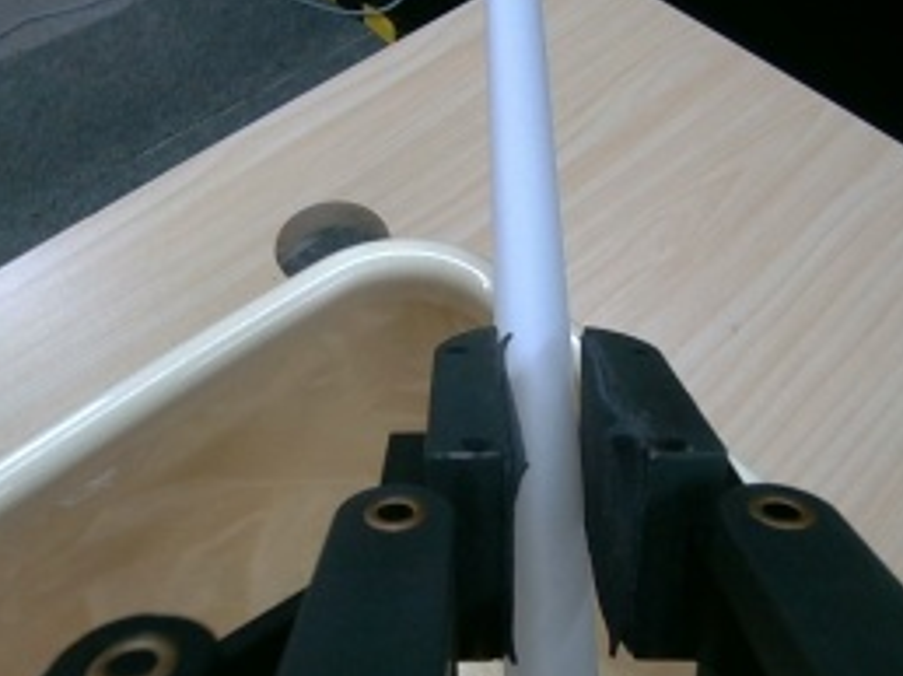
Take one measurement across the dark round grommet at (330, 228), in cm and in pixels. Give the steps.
Actual size ≈ 4.6 cm
Edges: (276, 250), (373, 211)
Apparent size = √((373 − 276)² + (250 − 211)²) = 105 px
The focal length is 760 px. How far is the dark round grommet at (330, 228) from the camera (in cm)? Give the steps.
Distance = focal length × actual size / apparent size = 760 × 4.6 / 105 = 33.3 cm
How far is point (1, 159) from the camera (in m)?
1.19
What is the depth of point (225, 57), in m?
1.33
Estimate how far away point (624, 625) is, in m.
0.08
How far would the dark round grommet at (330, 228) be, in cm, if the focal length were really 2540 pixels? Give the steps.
Distance = focal length × actual size / apparent size = 2540 × 4.6 / 105 = 111.3 cm
